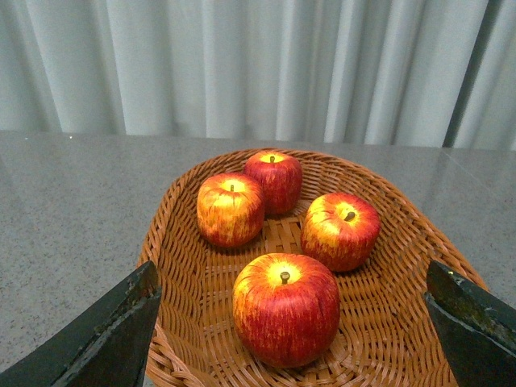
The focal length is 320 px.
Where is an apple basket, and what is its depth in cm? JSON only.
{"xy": [385, 344], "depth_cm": 23.6}
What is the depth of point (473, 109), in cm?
61.9
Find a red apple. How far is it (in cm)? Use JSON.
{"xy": [276, 171], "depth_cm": 34.3}
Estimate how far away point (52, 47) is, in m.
0.579
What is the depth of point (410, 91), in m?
0.630
